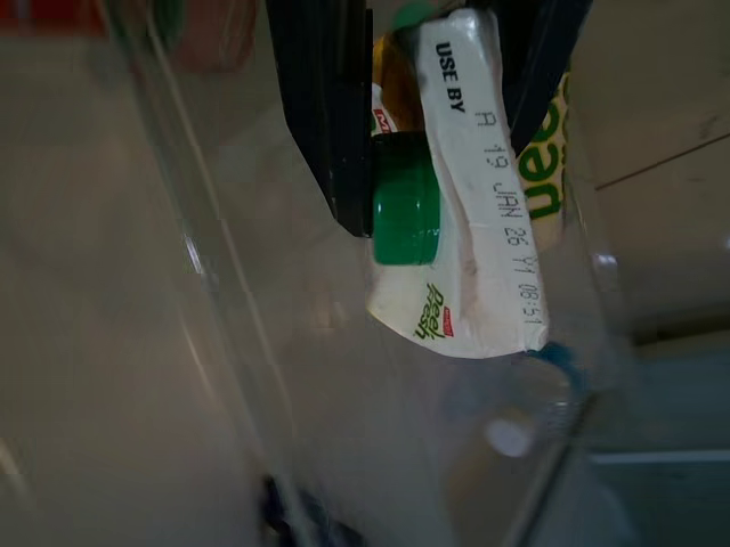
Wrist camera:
the green screw cap at 405,199 depth from viewpoint (centimetres)	9
camera range to the juice carton at 485,204 (centimetres)	8
distance camera to the surface at 411,263 (centimetres)	10
the surface at 445,79 distance from viewpoint (centimetres)	7
which farther the surface at 456,303 vs the surface at 306,64	surface at 456,303
Euclidean the surface at 404,305–the surface at 456,303 (centimetres)	2
nearer to lens (the surface at 553,51 / the surface at 404,305)	surface at 553,51
